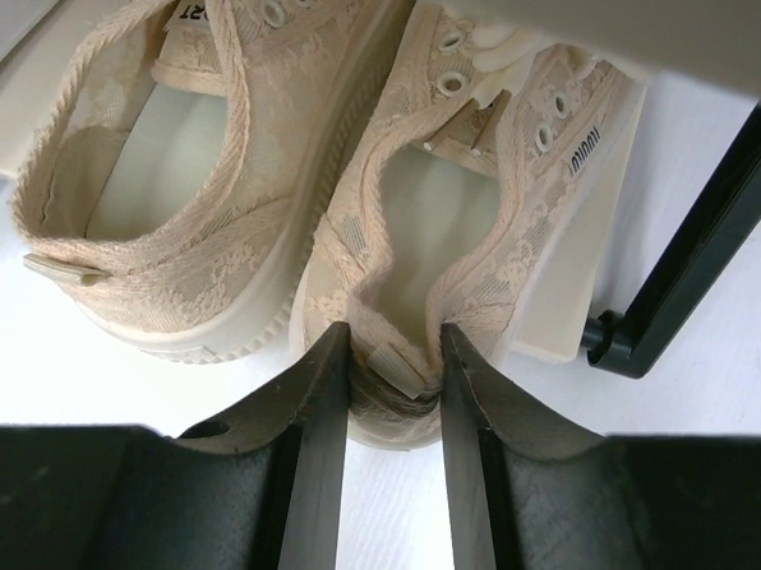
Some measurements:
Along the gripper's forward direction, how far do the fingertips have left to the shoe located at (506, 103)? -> About 4.4 centimetres.
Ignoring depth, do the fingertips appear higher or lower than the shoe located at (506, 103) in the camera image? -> Lower.
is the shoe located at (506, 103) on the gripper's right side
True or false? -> True.
